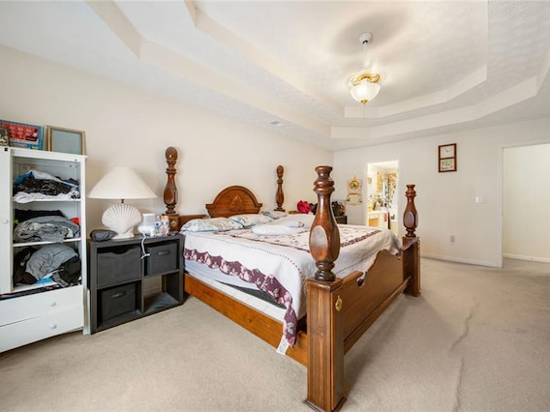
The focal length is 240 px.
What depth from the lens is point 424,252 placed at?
179 inches

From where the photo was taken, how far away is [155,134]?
9.40 feet

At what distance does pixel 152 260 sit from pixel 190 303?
62 cm

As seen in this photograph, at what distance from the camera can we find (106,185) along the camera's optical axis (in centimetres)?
215

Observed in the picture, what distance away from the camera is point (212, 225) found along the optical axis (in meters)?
2.74

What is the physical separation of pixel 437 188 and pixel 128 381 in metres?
5.10

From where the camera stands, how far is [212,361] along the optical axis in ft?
5.37

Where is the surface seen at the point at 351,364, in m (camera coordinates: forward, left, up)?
(1.59, -0.52, -1.07)

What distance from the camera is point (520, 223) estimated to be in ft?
14.4

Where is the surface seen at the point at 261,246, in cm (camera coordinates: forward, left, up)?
(183, 10, -31)

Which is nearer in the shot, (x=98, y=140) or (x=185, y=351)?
(x=185, y=351)

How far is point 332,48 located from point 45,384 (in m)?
3.44

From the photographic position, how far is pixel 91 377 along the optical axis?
1499mm

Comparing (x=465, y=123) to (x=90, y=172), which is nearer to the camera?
(x=90, y=172)

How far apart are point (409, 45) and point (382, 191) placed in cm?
528

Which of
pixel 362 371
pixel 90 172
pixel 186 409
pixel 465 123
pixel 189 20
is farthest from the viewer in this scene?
pixel 465 123

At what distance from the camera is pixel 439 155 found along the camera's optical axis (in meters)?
4.33

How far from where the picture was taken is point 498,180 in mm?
3777

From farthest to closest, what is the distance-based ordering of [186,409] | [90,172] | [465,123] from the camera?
[465,123], [90,172], [186,409]

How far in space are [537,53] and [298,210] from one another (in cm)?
359

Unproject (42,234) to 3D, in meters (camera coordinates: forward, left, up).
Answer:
(1.81, 1.73, -0.21)

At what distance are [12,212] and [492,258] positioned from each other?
231 inches

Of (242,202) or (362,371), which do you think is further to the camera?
(242,202)
